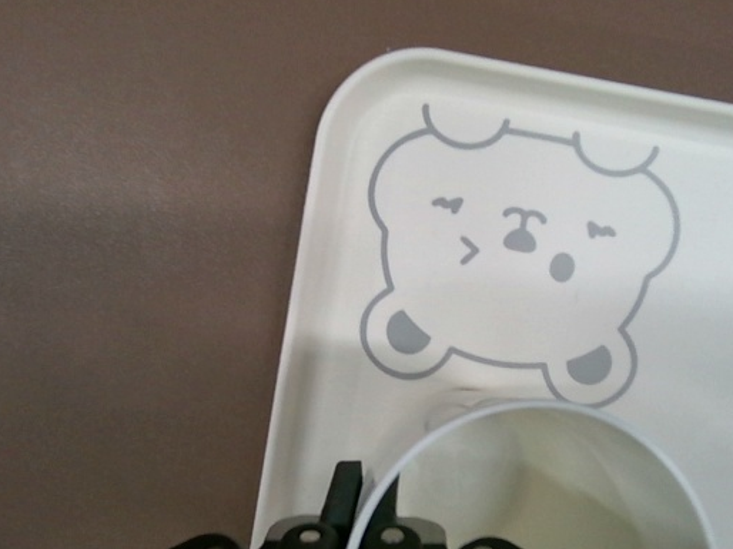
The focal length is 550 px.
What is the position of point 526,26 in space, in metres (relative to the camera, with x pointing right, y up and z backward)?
(0.053, 0.081, -0.182)

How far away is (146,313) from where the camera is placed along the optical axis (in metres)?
0.19

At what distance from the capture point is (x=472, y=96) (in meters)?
0.18

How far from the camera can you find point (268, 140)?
0.19 metres

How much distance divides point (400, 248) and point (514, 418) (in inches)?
2.72

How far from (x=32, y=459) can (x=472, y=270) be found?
0.17 metres

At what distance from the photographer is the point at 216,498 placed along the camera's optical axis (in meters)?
0.19

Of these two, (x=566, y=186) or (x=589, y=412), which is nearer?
(x=589, y=412)

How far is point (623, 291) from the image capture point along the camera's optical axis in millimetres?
179

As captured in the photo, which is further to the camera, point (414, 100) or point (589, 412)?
point (414, 100)

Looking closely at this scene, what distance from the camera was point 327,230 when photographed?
0.601 feet

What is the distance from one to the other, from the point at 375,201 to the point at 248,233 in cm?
4.4

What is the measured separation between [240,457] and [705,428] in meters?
0.16

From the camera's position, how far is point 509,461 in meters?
0.18

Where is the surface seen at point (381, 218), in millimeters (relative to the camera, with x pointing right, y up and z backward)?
(5, 18, -183)

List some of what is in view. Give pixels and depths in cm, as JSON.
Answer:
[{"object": "upright cup", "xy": [581, 526], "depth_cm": 16.4}]

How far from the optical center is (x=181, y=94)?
0.623 ft
